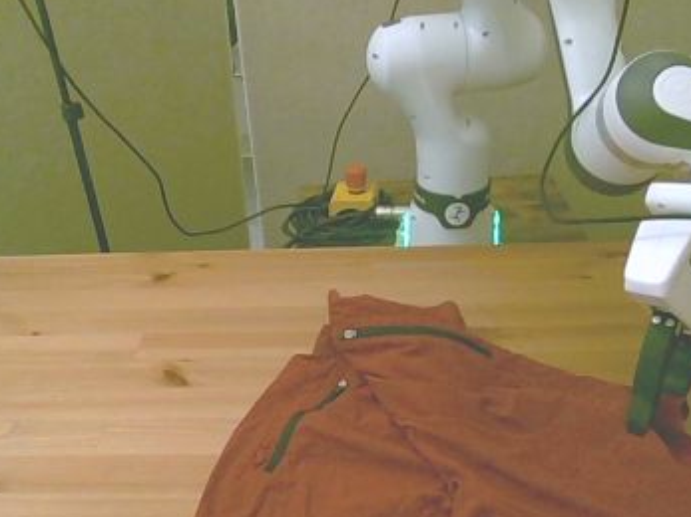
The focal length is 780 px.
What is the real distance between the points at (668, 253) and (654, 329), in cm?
7.6
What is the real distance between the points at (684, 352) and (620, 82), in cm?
24.4
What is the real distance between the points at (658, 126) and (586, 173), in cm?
12.7
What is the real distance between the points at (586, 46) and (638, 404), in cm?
36.4
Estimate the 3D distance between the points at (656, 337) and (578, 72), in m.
0.293
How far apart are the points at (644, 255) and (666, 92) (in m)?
0.144
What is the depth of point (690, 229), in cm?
60.5
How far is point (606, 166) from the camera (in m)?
0.735
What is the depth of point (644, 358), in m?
0.654
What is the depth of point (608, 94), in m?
0.682
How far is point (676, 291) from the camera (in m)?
0.615
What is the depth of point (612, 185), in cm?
76.9
